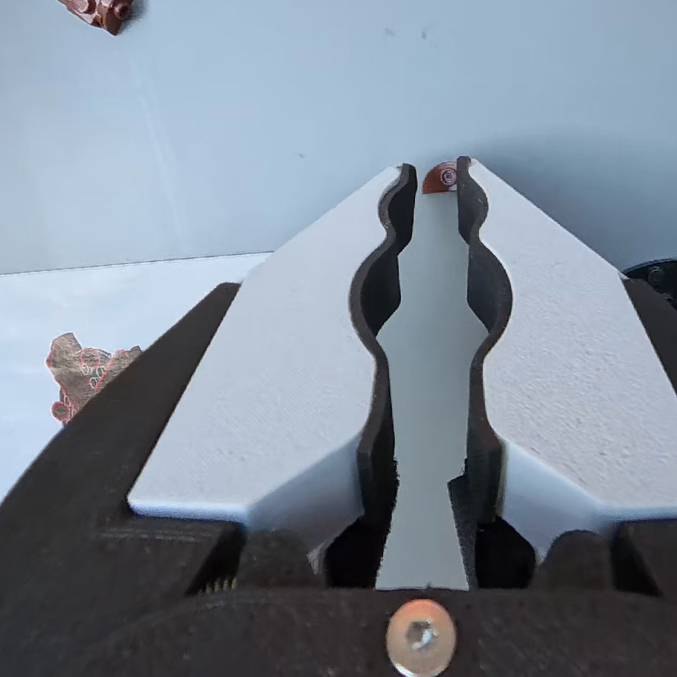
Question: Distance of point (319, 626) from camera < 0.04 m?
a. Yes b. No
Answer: b. No

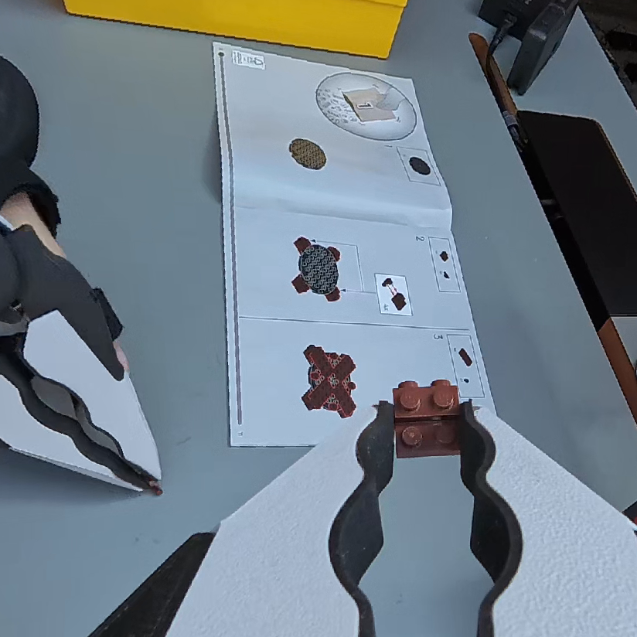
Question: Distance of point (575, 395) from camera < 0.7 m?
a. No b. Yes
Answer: b. Yes

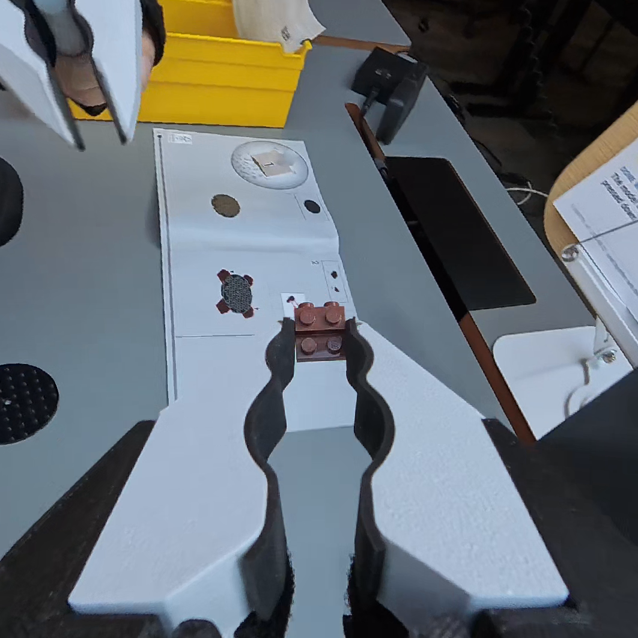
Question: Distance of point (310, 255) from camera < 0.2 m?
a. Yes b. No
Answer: b. No

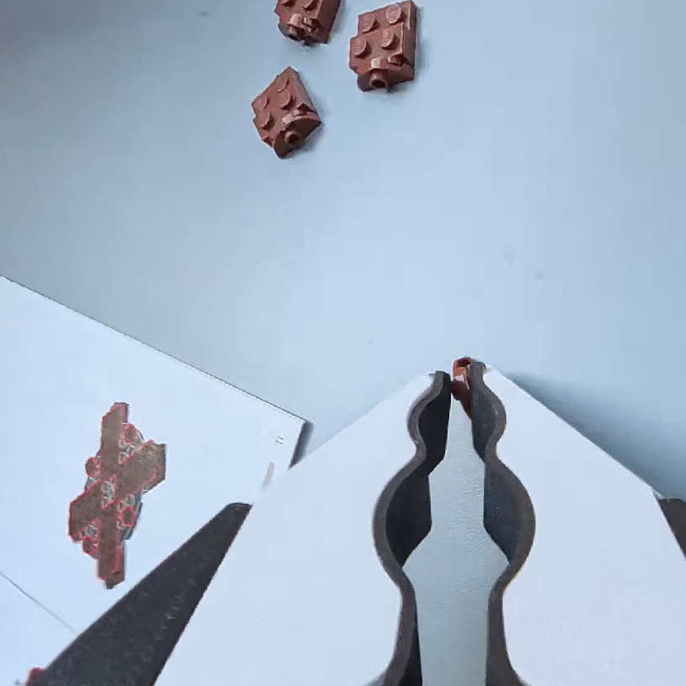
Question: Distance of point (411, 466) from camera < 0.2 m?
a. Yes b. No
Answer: a. Yes

